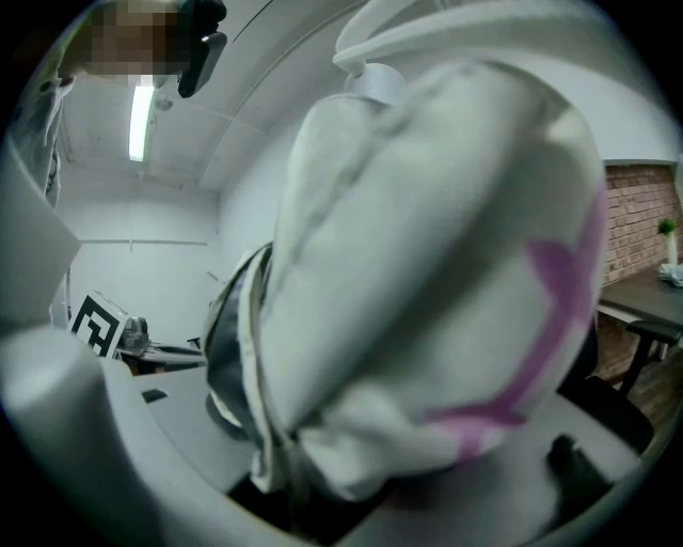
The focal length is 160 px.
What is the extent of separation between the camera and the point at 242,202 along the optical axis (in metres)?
1.905

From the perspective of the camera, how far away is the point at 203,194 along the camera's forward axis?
2.318 meters

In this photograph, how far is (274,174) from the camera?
1.469 meters

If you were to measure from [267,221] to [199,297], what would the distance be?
1975 mm

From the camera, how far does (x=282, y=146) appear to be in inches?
55.45

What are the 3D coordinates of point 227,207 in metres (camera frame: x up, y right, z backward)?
(1.100, -1.934, -2.255)

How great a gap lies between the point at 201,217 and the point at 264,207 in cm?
191.4

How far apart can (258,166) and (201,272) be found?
2.005 metres

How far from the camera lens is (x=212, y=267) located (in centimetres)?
241.4

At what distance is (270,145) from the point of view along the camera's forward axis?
1.544 metres

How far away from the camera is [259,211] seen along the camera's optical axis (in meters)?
1.636

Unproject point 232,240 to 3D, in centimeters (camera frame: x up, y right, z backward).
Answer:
(48.9, -167.0, -211.9)

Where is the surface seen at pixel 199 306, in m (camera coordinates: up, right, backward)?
(-0.544, -2.406, -2.135)

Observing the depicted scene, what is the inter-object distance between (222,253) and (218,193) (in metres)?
1.332

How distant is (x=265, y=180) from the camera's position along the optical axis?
1.580 meters

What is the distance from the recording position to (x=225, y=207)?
232.1 centimetres
